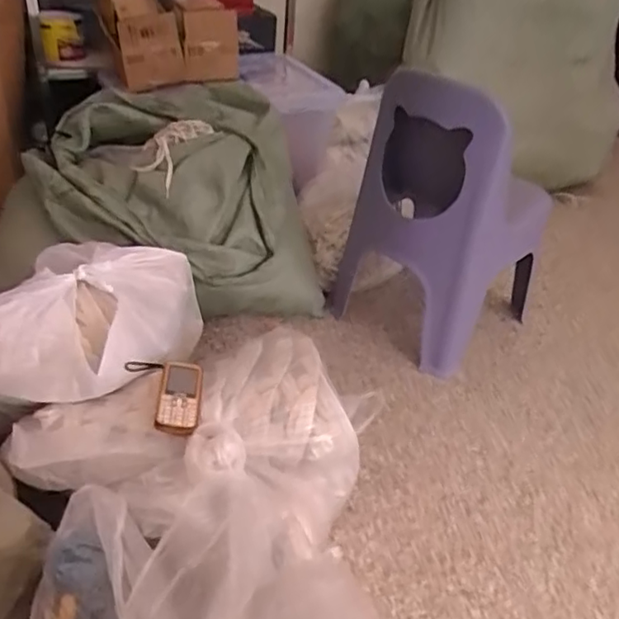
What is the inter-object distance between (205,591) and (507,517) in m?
0.592

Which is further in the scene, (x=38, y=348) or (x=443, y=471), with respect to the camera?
(x=443, y=471)

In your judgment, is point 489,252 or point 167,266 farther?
point 489,252

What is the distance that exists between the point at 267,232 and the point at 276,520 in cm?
63.2

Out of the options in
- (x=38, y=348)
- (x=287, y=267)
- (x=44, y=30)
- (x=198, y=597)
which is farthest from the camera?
(x=44, y=30)

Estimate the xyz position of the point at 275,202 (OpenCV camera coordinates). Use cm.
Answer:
(-6.8, -21.2, 120.1)

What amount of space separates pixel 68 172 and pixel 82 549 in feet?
2.562

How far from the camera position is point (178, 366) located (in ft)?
2.818

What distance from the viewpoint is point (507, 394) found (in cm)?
123.0

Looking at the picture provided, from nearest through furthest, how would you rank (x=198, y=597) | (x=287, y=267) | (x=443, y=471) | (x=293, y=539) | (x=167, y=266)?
(x=198, y=597)
(x=293, y=539)
(x=167, y=266)
(x=443, y=471)
(x=287, y=267)

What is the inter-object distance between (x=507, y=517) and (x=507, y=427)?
7.94 inches

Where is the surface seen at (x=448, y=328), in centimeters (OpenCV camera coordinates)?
(28.4, 4.0, 123.9)

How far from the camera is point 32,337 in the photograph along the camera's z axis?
0.808 m

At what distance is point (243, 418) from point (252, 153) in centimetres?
56.7

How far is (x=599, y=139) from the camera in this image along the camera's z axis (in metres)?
1.948

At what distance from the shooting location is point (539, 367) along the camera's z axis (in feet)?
4.274

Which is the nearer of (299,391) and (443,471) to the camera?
(299,391)

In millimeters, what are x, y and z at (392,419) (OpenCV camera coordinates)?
(155, 206, 1135)

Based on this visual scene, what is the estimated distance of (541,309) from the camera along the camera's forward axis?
1.454 metres

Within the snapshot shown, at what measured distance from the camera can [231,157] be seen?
115.5cm

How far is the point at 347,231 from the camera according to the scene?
132.6cm

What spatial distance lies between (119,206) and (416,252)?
23.01 inches

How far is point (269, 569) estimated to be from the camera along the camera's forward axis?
2.218ft
